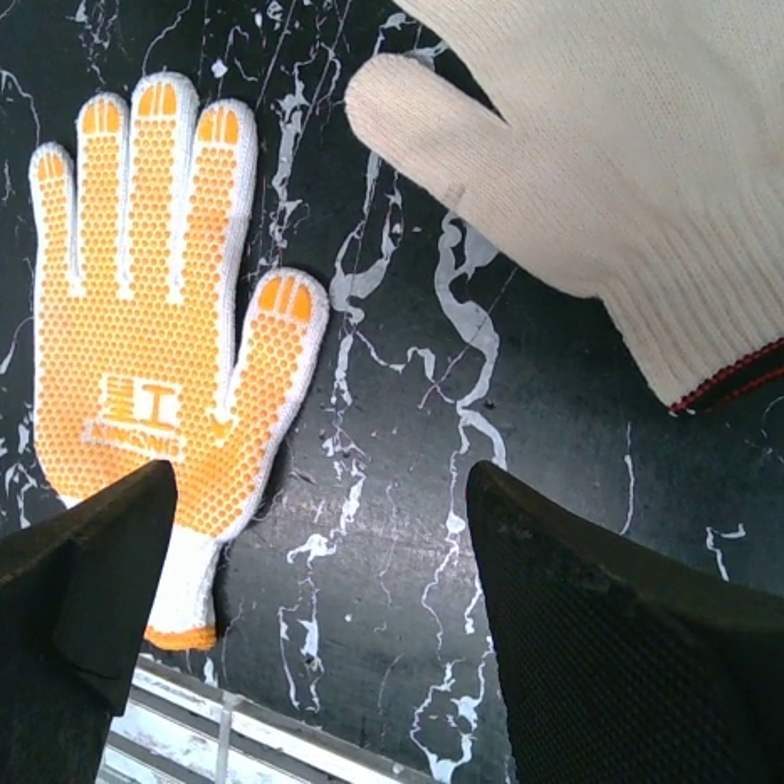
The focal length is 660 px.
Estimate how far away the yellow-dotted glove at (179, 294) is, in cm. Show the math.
Actual size ≈ 23.1 cm
Endpoints: (175, 74), (186, 648)
Size in the image = √((186 - 175)² + (648 - 74)²) = 574 px
Depth = focal length × actual size / size in the image = 660 × 23.1 / 574 = 26.6 cm
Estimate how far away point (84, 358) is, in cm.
28.9
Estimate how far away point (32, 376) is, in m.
0.31
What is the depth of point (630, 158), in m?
0.19
